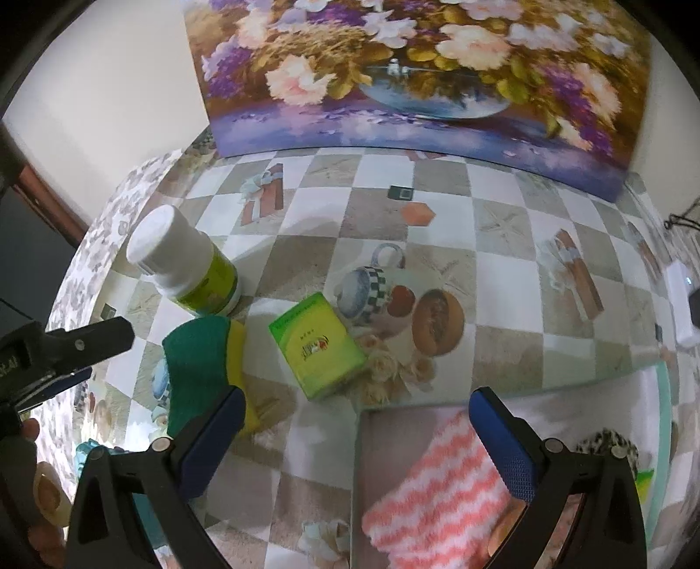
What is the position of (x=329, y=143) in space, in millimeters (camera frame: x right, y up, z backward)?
(-31, 207, -292)

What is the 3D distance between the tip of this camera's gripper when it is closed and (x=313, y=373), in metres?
0.047

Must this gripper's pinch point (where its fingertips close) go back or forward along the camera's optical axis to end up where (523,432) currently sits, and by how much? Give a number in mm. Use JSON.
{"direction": "back", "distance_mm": 60}

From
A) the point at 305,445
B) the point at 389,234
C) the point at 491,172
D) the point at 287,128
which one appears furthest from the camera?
the point at 287,128

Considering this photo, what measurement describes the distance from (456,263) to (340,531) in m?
0.226

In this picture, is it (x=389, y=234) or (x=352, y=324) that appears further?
(x=389, y=234)

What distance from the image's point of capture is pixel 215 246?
18.4 centimetres

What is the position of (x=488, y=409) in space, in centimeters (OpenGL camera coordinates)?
(5.0, -3.8, -8.7)

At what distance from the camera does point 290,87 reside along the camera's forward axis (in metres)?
0.233

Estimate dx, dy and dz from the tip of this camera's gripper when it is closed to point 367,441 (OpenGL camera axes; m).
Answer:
(0.008, -0.051, -0.033)

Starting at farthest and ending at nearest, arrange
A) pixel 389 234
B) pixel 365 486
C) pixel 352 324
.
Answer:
pixel 389 234
pixel 352 324
pixel 365 486

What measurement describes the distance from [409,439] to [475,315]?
103 mm

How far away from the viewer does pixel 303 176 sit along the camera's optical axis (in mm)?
278

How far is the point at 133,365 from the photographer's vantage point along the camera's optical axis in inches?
8.31

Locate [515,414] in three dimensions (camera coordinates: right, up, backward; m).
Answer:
(0.113, -0.075, -0.154)

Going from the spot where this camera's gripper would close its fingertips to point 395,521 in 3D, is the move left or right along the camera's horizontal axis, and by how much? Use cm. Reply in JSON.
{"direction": "right", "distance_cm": 2.2}

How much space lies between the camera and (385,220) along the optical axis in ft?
0.772

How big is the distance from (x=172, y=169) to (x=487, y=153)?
44.1 cm

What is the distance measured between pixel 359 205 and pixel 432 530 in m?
0.268

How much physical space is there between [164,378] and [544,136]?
478 millimetres

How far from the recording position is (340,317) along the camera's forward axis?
20.5 centimetres

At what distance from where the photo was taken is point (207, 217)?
276 millimetres

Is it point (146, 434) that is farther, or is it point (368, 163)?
point (368, 163)

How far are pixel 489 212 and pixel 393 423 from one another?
20.8 cm

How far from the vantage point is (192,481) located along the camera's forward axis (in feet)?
0.191

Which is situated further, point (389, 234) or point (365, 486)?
point (389, 234)

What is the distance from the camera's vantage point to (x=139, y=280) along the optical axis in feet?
0.826
